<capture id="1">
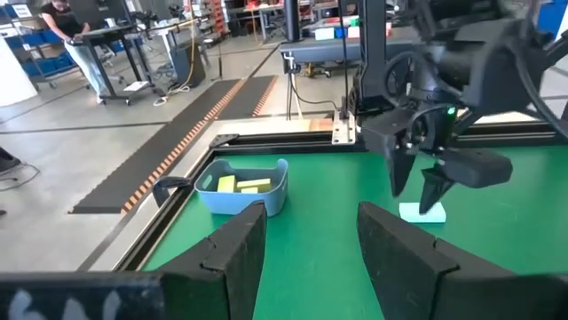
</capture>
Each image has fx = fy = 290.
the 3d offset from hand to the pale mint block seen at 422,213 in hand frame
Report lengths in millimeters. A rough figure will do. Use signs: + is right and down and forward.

+162, +130, +225

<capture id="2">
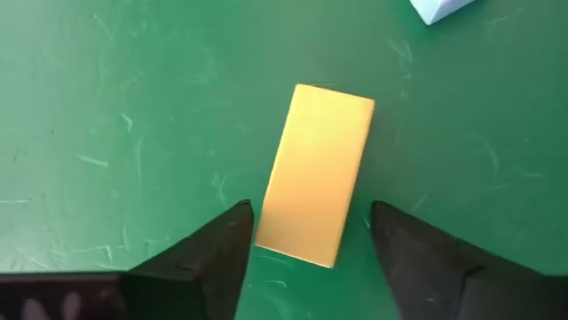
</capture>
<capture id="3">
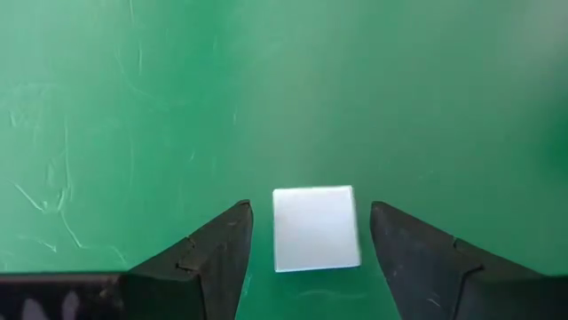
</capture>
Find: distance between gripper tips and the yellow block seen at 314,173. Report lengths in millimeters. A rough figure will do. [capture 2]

24

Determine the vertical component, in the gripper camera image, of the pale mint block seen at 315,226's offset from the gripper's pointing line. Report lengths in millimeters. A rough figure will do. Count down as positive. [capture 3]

+3

